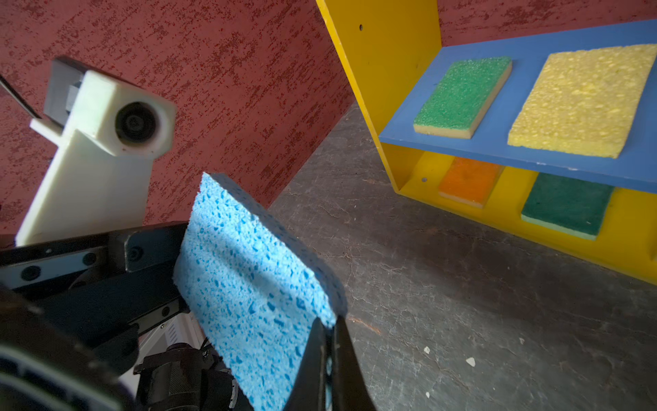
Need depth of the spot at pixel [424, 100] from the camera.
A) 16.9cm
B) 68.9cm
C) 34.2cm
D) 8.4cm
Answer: C
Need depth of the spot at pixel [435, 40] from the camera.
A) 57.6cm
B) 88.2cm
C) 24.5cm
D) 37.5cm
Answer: D
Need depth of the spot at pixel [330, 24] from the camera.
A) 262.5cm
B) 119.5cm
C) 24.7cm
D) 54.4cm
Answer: C
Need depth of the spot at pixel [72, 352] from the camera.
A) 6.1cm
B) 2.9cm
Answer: A
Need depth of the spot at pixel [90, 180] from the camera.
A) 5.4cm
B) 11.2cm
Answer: B
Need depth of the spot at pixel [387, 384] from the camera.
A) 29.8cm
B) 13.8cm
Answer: A
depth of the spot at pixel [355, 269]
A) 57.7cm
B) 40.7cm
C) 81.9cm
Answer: B
